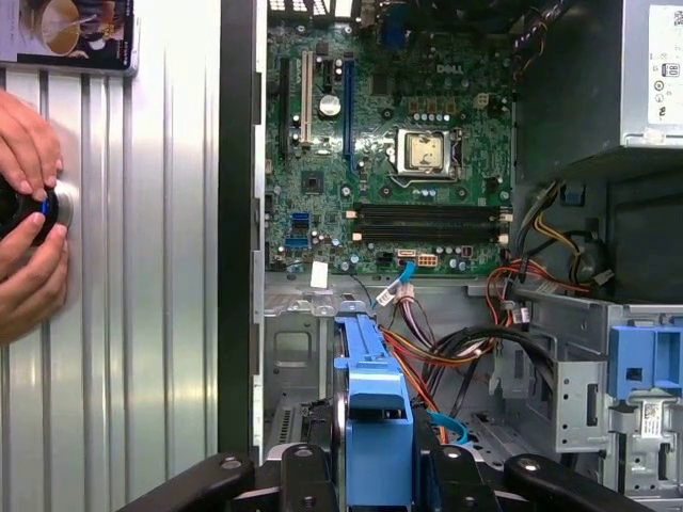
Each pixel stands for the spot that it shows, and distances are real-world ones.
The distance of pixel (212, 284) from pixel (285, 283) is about 7.5 centimeters.
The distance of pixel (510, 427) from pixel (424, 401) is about 11.8 centimeters.
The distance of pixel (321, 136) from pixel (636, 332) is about 30.2 centimeters.
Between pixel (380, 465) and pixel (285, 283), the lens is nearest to pixel (380, 465).
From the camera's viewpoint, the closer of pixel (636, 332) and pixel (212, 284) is pixel (636, 332).
